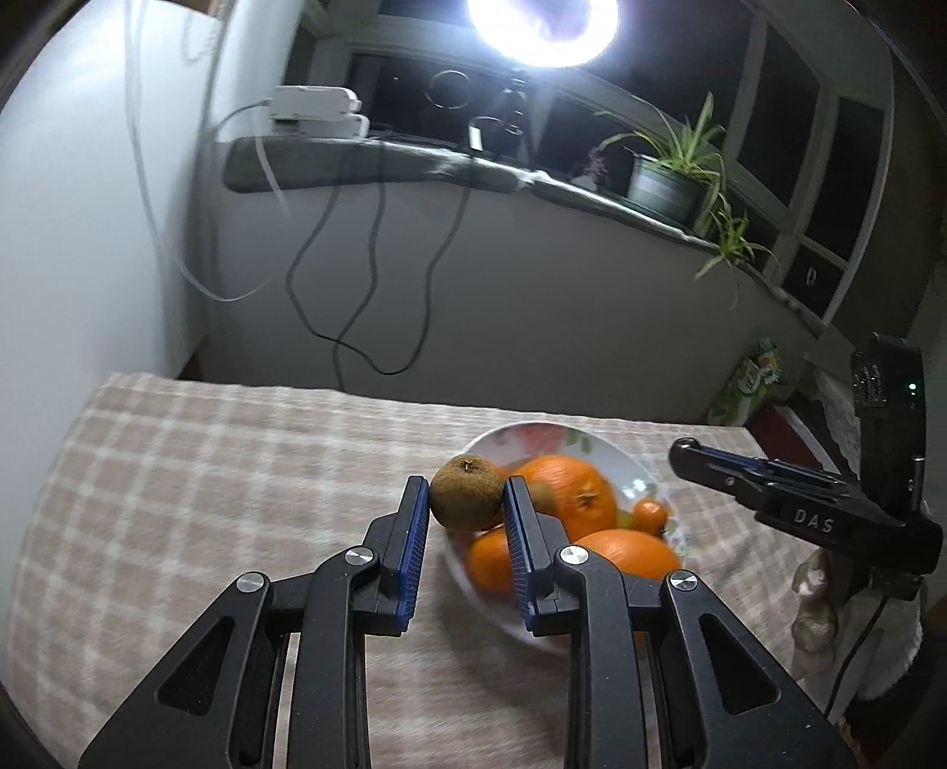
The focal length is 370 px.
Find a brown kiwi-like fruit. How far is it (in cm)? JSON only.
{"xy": [465, 495], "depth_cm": 11.4}
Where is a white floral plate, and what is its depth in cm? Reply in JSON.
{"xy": [511, 444], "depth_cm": 26.3}
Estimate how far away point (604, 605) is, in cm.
6.1
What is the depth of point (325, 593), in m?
0.064
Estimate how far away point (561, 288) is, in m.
0.564
